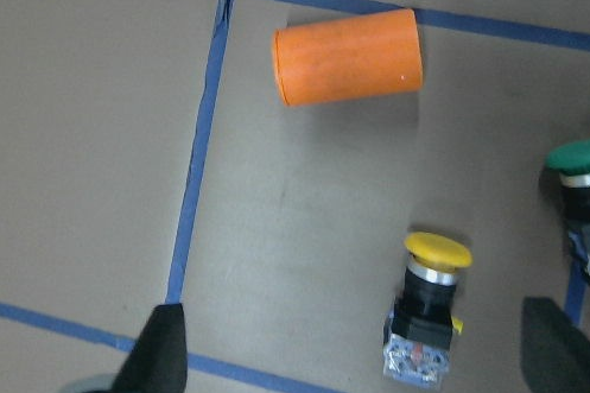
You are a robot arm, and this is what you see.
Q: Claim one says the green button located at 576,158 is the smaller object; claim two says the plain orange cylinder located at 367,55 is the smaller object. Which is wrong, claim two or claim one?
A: claim two
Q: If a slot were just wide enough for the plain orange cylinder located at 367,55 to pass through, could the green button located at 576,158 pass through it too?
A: yes
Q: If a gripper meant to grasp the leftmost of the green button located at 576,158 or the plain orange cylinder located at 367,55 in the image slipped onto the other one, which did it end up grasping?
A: the green button
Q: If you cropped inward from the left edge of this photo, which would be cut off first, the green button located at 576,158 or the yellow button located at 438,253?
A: the yellow button
